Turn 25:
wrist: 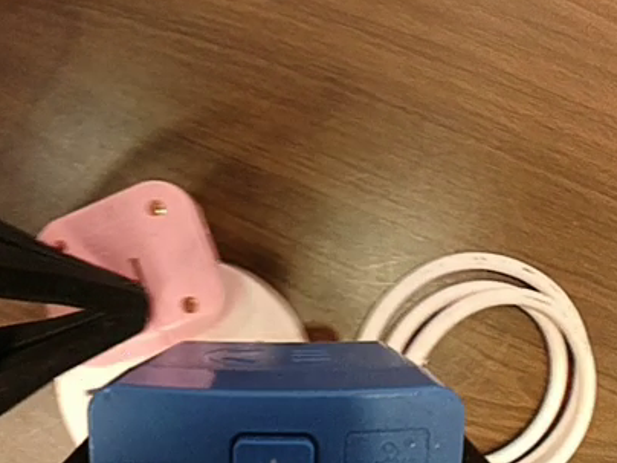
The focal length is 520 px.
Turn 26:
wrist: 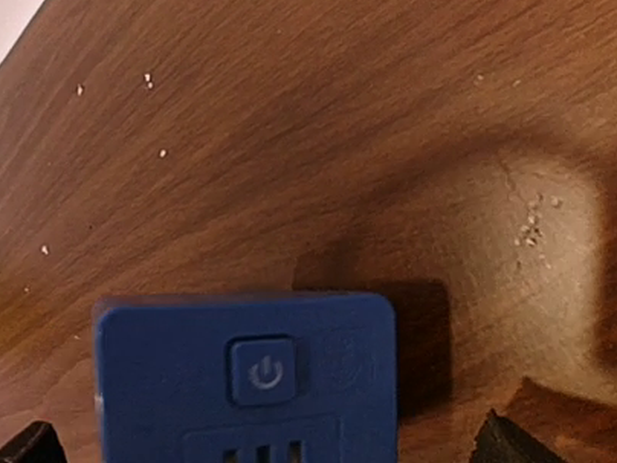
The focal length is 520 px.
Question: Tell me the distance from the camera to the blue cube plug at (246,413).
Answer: 9 centimeters

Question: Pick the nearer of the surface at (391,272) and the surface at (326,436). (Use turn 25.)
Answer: the surface at (326,436)

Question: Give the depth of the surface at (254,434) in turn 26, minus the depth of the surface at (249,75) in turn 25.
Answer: -13 centimeters

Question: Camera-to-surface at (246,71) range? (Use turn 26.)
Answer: 17 centimeters

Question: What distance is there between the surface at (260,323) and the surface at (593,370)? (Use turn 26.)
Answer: 8 centimeters

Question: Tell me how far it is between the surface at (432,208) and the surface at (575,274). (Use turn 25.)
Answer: 7 centimeters

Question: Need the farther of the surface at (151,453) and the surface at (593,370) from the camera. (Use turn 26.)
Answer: the surface at (593,370)

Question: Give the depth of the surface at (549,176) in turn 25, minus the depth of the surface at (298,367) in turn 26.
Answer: 12 centimeters

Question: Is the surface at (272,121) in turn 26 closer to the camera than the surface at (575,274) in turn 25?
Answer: yes

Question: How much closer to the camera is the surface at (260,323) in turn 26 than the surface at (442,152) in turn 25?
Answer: 13 centimeters

